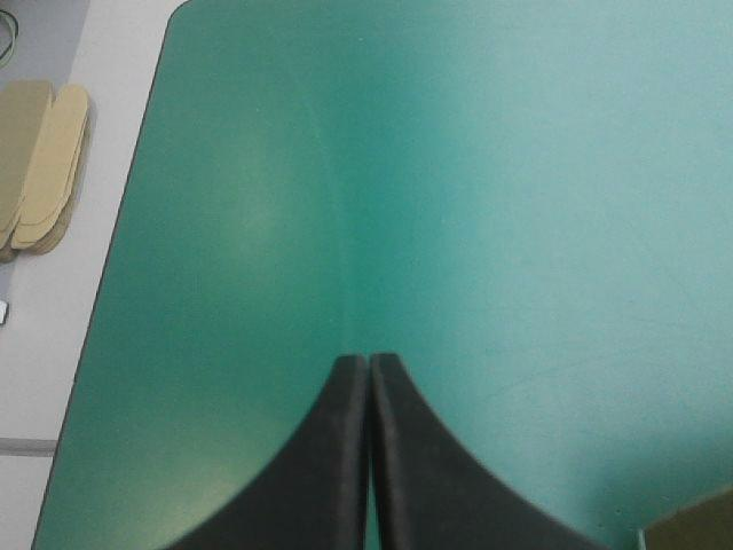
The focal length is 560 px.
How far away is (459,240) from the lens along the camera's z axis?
0.415 m

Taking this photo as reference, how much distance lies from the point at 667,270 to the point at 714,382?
2.95 inches

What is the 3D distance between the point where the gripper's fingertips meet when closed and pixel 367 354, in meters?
0.276

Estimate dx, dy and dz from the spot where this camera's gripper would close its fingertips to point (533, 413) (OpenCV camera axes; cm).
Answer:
(10.7, 7.4, 24.2)

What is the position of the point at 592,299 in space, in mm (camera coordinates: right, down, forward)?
(155, 36, 384)

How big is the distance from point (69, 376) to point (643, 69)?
0.495 metres

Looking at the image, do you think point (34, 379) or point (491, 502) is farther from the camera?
point (34, 379)

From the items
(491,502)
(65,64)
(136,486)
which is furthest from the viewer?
(65,64)

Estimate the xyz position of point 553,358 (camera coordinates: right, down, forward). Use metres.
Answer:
(0.125, 0.073, 0.373)

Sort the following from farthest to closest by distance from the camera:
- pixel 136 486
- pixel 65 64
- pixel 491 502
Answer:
pixel 65 64 > pixel 136 486 > pixel 491 502

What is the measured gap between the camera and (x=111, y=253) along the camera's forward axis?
0.455m

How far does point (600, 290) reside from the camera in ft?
1.264

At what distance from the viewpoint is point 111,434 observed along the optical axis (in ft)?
1.310

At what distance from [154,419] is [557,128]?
0.365m

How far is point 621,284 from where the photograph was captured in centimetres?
38.5

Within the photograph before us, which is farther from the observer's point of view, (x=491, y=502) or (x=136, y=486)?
(x=136, y=486)

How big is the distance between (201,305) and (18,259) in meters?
0.173

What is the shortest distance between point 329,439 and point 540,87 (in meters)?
0.428

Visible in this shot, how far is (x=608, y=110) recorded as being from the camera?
0.437 meters

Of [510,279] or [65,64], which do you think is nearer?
[510,279]

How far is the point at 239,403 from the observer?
39.3 centimetres

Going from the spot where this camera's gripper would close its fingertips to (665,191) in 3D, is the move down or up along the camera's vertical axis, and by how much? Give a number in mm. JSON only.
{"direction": "up", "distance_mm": 70}

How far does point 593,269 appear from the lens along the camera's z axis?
392 mm

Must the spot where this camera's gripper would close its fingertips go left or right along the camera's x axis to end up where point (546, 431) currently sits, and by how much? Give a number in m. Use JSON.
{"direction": "right", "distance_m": 0.114}

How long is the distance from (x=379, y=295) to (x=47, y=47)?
16.66 inches

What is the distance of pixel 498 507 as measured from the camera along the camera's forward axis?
0.215 ft

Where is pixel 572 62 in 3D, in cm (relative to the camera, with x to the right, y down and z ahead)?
(16.9, -14.8, 45.9)
